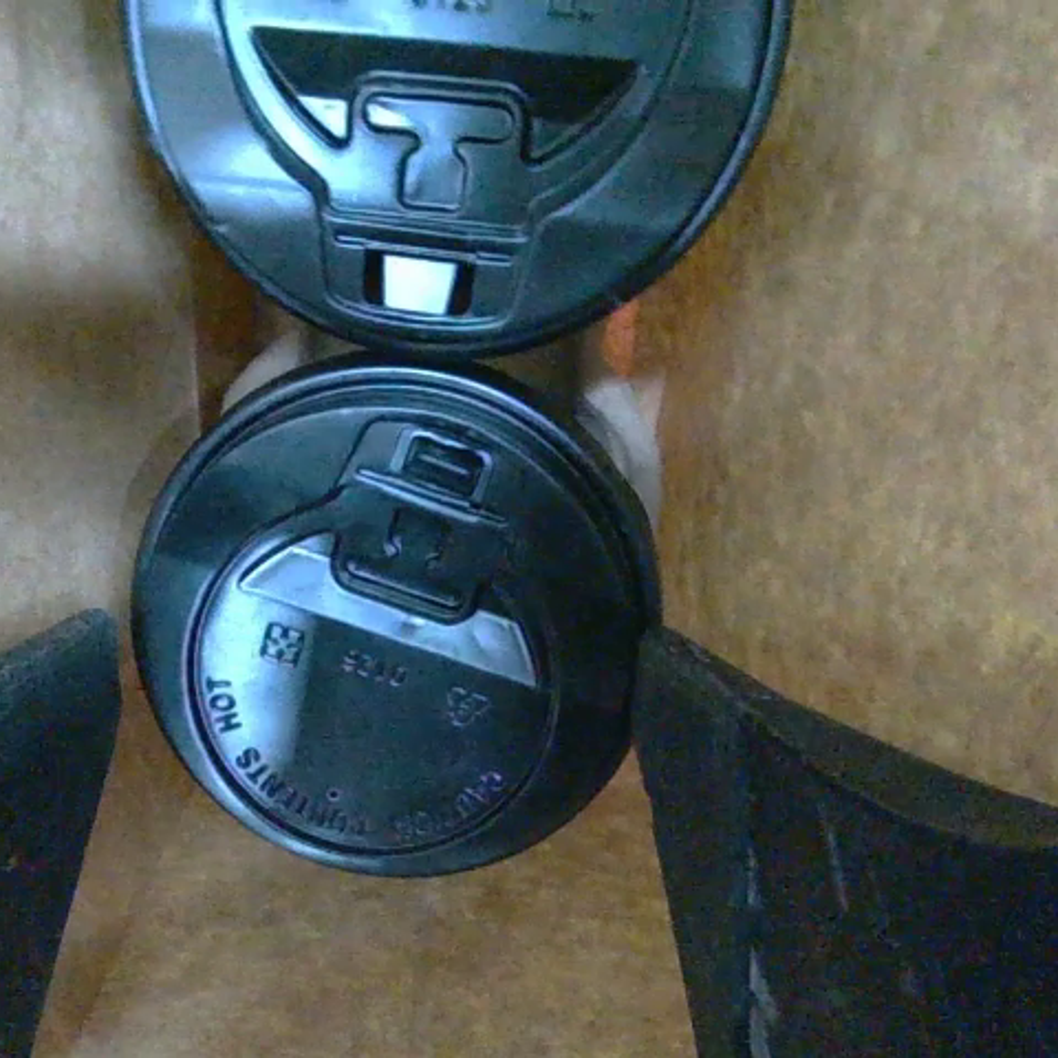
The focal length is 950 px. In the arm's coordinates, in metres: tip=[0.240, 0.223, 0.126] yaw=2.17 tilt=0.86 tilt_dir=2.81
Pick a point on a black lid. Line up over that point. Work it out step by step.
Black lid: at (455, 164)
Where the gripper would land: (371, 637)
Gap right in the picture ≈ 0.016 m
Gap up in the picture ≈ 0.069 m
Picture right, in the arm's axes = (cos(yaw), sin(yaw)) = (cos(2.17), sin(2.17)) = (-0.564, 0.826)
Picture up, in the arm's axes = (-sin(yaw), cos(yaw)) = (-0.826, -0.564)
Move = gap right × picture right + gap up × picture up = 0.016 × (-0.564, 0.826) + 0.069 × (-0.826, -0.564) = (-0.066, -0.026) m
New position = tip + move = (0.240, 0.223) + (-0.066, -0.026) = (0.174, 0.197) m
Length of the move = √((-0.066)² + (-0.026)²) = 0.071 m
Lined up already (within 0.02 m)? 0.071 ≥ 0.02, so no
